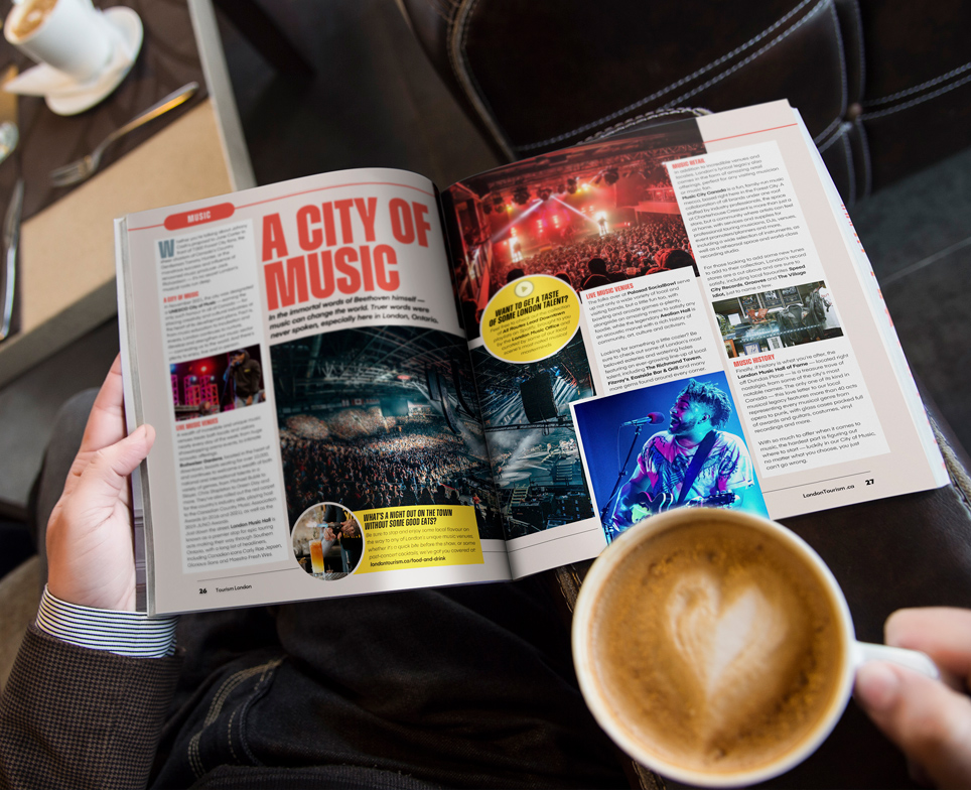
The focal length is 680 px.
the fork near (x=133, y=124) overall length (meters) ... 0.154
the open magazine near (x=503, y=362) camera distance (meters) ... 0.432
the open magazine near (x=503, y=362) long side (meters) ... 0.473
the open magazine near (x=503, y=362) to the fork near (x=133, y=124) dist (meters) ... 0.420
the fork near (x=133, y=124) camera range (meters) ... 0.599
